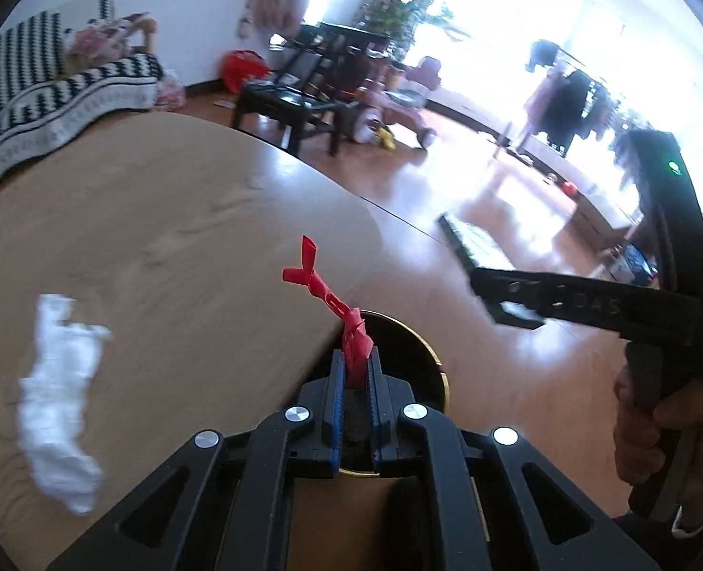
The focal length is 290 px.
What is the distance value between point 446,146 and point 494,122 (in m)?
1.255

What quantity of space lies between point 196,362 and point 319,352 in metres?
0.078

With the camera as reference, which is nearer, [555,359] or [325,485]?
[325,485]

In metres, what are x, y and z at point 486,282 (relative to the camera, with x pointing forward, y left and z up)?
(0.163, -0.081, 0.002)

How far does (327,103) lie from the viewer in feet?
3.501

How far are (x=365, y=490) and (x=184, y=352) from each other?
1.744 ft

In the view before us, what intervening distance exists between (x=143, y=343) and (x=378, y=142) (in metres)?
1.678

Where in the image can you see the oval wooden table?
(161, 243)

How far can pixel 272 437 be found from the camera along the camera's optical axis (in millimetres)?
65

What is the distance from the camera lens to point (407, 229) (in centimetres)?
108.5

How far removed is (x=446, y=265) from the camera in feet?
3.343

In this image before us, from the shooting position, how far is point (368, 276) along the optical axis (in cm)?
23.5

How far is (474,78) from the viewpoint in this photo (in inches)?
91.83

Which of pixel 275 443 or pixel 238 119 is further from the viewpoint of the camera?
pixel 238 119

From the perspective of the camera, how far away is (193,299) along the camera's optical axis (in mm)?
178

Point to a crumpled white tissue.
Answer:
(61,404)

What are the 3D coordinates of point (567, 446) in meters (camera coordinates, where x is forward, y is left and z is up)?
(0.654, -0.716, -0.535)

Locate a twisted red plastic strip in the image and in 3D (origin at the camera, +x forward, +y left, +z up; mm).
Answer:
(336,305), at (144, 8, -10)

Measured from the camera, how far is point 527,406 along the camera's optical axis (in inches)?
28.62

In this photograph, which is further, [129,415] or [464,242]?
[464,242]
